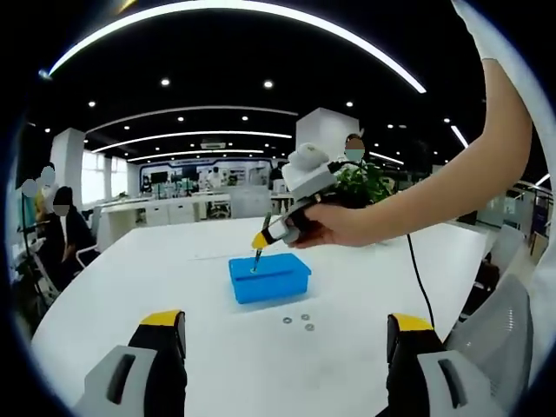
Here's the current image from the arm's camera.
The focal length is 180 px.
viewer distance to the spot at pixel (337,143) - 3.014 m.
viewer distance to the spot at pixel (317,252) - 0.623 m.
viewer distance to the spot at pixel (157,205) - 2.182 m.
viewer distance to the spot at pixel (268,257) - 0.458 m.
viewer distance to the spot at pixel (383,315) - 0.292 m.
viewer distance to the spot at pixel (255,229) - 0.903 m.
